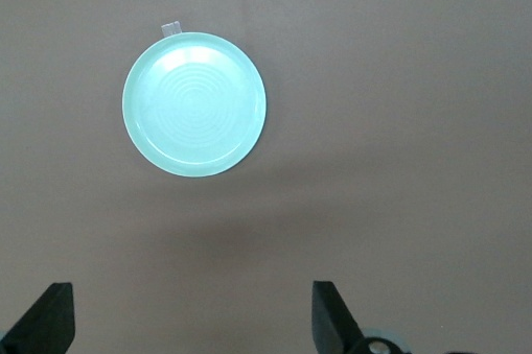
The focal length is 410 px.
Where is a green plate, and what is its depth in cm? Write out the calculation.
Pixel: (194, 104)
Opposite edges: (134, 65), (254, 145)
Size in pixels = √((254 - 134)² + (145 - 65)²) = 144 px
Real size ≈ 18.5 cm
Distance from the camera = focal length × real size / size in pixels = 410 × 18.5 / 144 = 52.7 cm
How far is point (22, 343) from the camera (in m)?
0.12
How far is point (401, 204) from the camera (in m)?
0.54
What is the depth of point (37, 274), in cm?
57.9
